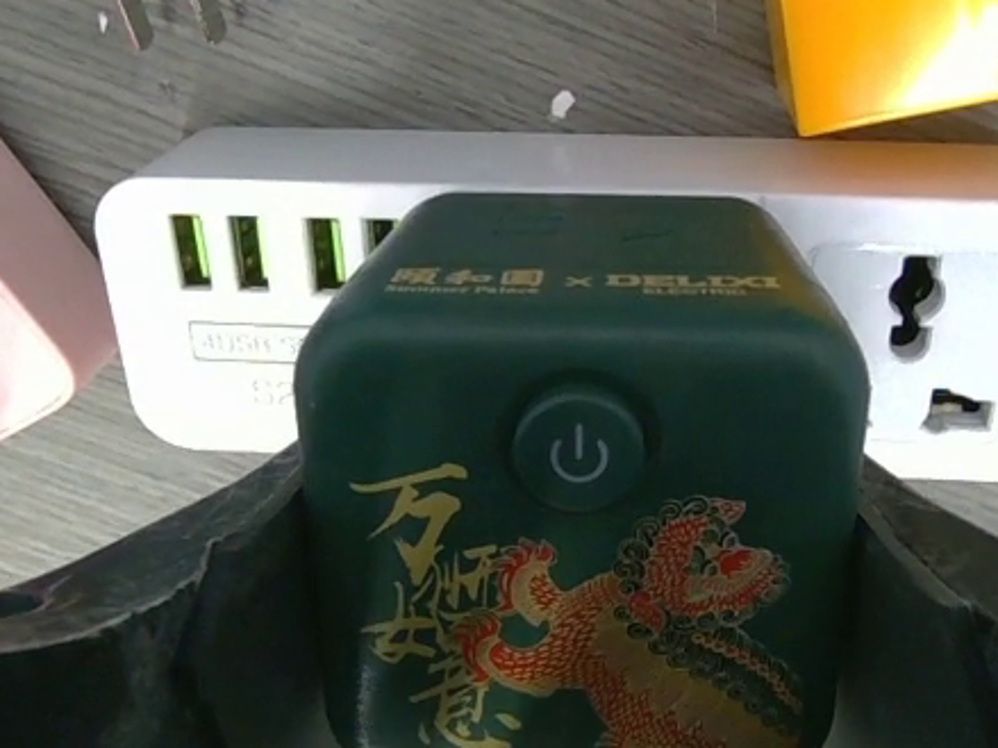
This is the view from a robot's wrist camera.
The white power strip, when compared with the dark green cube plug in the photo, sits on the right.
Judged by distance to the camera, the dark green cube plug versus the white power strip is closer.
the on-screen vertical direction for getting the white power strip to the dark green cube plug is down
